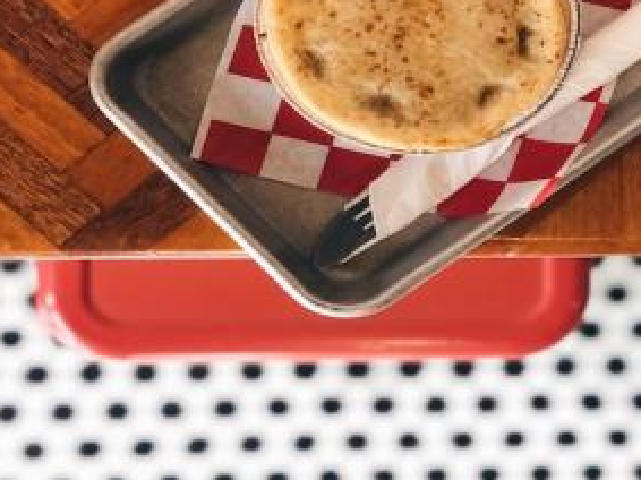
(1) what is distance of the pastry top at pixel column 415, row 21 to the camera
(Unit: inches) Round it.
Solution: The pastry top at pixel column 415, row 21 sits about 29 inches away.
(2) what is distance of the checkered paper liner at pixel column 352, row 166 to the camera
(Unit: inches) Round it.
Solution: The checkered paper liner at pixel column 352, row 166 sits about 31 inches away.
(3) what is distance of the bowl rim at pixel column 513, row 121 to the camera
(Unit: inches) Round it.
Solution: The bowl rim at pixel column 513, row 121 sits about 29 inches away.
